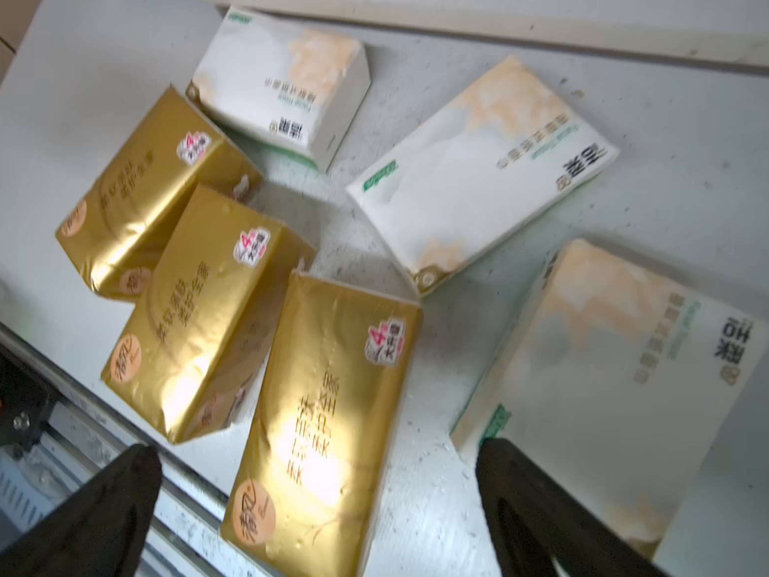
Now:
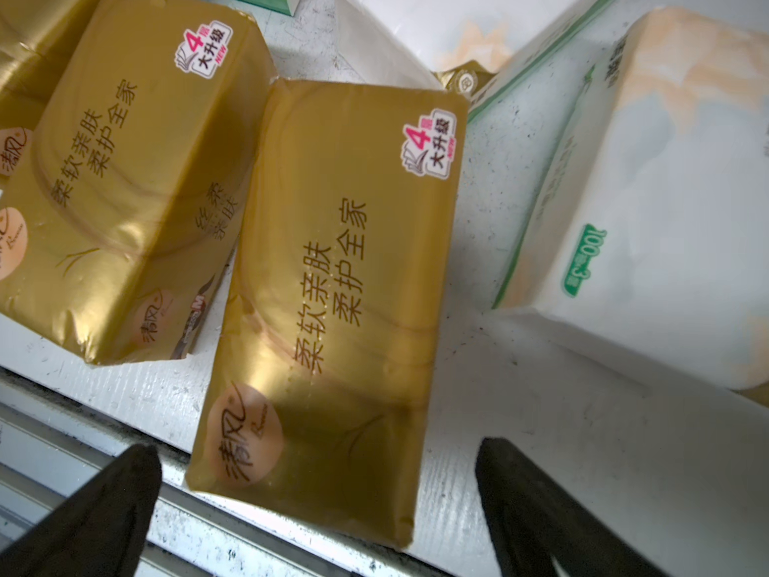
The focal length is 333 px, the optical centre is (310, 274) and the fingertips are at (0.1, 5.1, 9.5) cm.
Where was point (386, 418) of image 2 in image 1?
[338, 522]
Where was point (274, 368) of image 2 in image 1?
[274, 475]
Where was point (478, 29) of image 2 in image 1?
[439, 243]
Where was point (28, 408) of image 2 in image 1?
[128, 441]
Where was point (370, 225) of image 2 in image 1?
[340, 393]
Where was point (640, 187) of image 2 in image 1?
[541, 385]
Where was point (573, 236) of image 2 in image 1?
[490, 410]
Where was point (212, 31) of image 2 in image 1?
[257, 234]
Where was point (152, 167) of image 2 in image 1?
[215, 323]
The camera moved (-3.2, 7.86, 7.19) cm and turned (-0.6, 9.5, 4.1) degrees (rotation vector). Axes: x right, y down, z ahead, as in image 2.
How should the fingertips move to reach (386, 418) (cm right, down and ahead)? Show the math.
Same point in image 1: (338, 522)
Lens distortion: small, but non-square pixels can throw off triangulation
Depth ≈ 10.9 cm
Right of the camera ≈ 2.5 cm
Down from the camera ≈ 4.4 cm
From the fingertips = (right, down, depth) − fingertips = (2.5, 4.4, 10.9) − (0.1, 5.1, 9.5) = (2.4, -0.7, 1.4) cm
Between the fingers? no
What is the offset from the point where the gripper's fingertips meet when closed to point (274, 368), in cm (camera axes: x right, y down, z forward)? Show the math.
Same point in image 1: (274, 475)
Lens distortion: small, but non-square pixels can throw off triangulation
Depth ≈ 11.6 cm
Right of the camera ≈ -1.3 cm
Down from the camera ≈ 3.0 cm
From the fingertips = (right, down, depth) − fingertips = (-1.3, 3.0, 11.6) − (0.1, 5.1, 9.5) = (-1.4, -2.1, 2.1) cm
Between the fingers? no
